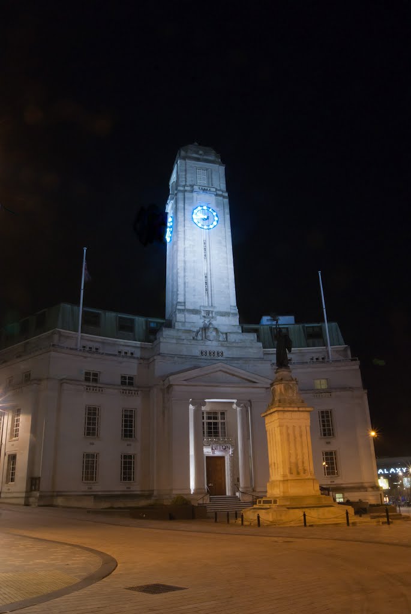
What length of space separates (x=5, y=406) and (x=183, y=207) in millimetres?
26919

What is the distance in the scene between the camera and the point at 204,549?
48.6 feet

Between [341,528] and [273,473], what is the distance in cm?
559

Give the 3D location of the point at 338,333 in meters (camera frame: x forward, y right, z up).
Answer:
(55.62, 14.91, -2.99)

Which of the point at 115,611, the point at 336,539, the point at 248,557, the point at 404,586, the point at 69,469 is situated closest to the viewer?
the point at 115,611

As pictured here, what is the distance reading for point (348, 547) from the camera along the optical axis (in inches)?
571

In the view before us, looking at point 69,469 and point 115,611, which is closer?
point 115,611

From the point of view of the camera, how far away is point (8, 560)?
471 inches

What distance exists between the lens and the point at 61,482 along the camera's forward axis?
3981 centimetres

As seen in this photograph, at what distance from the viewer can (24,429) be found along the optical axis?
4197 centimetres

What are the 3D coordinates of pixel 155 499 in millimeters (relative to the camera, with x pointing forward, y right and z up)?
(41406, -4151, -16078)

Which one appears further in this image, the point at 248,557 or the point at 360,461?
the point at 360,461

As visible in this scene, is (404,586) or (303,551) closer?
(404,586)

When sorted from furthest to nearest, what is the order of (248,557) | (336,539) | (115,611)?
1. (336,539)
2. (248,557)
3. (115,611)

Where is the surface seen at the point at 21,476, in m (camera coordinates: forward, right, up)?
(40.38, -14.97, -13.82)

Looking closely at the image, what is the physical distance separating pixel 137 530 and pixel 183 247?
34.6 metres

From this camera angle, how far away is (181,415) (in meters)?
43.0

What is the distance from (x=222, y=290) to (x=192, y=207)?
9.88 metres

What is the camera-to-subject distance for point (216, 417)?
47.1 metres

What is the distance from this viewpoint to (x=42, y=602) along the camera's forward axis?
7.82 m

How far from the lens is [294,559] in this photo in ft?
41.0

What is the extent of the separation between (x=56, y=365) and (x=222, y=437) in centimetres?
1636

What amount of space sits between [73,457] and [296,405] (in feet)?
75.7
